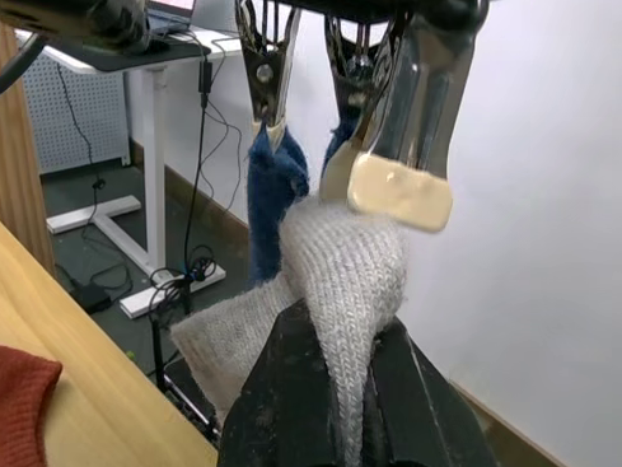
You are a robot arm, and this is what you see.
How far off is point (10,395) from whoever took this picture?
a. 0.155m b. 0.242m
b. 0.242m
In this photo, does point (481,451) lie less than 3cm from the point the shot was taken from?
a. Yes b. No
b. No
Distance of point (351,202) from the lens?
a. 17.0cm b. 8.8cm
b. 8.8cm
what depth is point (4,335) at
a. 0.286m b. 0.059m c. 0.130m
a. 0.286m
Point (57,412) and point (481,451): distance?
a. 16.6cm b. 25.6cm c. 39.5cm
b. 25.6cm
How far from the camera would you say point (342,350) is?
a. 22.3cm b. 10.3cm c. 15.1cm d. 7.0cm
d. 7.0cm
